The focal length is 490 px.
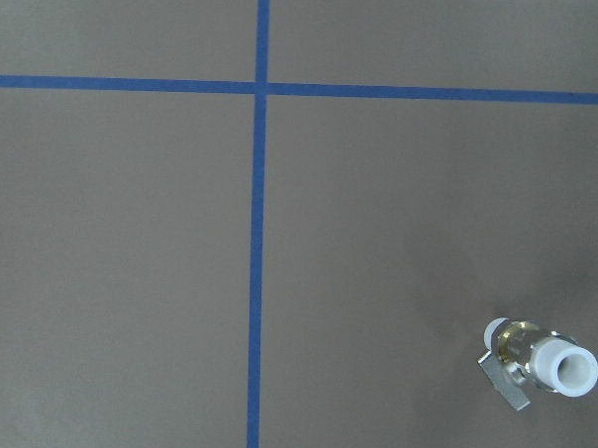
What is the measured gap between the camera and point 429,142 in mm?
402

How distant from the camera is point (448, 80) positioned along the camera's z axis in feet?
1.324

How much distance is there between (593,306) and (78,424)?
439mm

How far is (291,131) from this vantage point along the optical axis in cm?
40.2

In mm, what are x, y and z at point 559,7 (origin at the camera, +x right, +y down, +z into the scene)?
(228, -190, 405)

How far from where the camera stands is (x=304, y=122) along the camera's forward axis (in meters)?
0.402

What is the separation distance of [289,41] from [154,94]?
11.9 cm

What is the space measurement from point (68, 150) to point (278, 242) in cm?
18.3

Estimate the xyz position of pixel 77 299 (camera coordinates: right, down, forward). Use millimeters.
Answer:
(-176, 60, 400)

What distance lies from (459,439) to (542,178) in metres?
0.234

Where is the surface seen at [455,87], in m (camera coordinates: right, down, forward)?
(0.134, -0.117, 0.403)

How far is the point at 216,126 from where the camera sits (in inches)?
15.82

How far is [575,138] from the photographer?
1.322 ft

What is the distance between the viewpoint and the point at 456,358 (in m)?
0.400

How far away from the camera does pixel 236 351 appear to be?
0.399 metres

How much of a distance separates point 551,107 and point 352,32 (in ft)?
0.605

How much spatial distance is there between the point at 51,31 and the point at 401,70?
28.6 cm

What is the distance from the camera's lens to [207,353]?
1.310 feet
